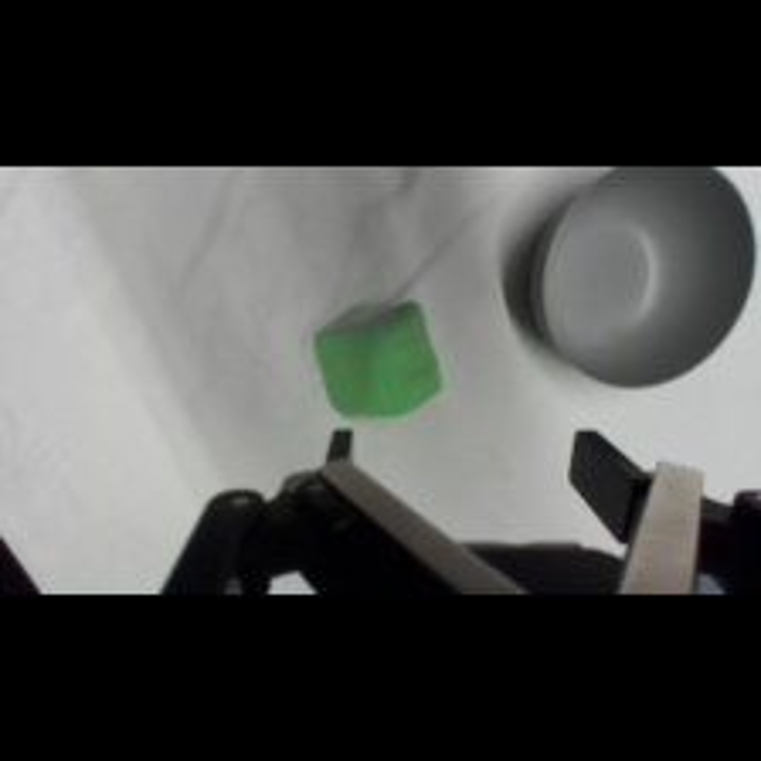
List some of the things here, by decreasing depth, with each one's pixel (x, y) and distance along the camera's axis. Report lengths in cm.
gray bowl: [647, 273]; 37.4 cm
green block: [378, 368]; 32.3 cm

